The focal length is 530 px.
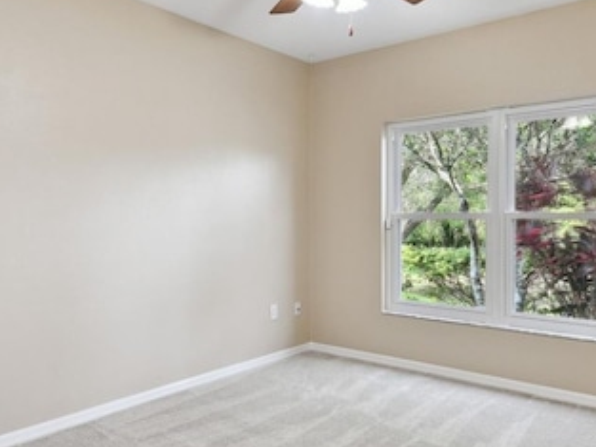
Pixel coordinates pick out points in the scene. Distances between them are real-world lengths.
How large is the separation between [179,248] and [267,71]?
1631 mm

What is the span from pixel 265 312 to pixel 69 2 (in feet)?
8.44

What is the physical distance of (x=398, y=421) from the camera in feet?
10.1

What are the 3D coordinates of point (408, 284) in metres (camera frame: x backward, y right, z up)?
(-4.22, 0.88, -0.48)

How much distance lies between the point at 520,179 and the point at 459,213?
498 mm

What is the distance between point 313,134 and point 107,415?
272 cm

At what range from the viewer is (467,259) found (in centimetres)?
390

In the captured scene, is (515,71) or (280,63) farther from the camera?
(280,63)

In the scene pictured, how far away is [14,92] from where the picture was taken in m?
2.77

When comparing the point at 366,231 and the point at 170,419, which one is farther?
the point at 366,231

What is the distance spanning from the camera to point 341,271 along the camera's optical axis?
449 centimetres

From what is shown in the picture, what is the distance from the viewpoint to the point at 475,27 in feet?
12.1

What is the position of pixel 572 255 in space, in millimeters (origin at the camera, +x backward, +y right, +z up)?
(-3428, 1784, -204)

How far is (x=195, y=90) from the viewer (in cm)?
368

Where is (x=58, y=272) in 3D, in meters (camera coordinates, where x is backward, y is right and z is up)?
(-2.98, -1.34, -0.27)

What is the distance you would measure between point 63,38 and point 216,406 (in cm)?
234

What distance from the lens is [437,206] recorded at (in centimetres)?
405

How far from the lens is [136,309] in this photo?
11.0 feet

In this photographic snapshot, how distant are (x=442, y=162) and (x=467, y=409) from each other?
5.83 feet

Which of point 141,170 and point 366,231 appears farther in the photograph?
point 366,231

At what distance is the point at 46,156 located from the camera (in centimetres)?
291
